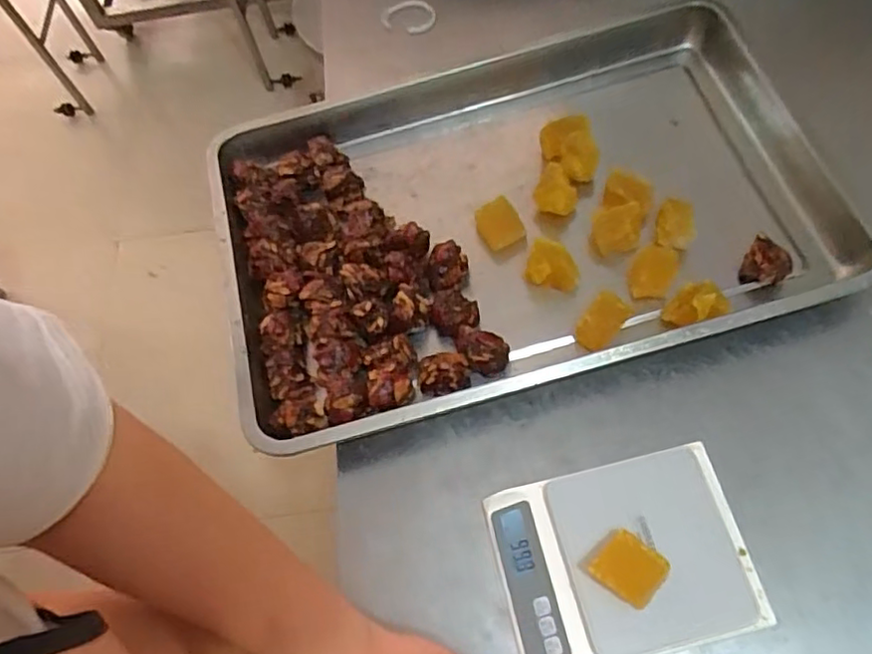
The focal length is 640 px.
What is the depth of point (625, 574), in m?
0.459
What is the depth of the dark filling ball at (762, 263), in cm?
60.6
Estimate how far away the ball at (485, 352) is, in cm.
58.9
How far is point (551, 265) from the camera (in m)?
0.608
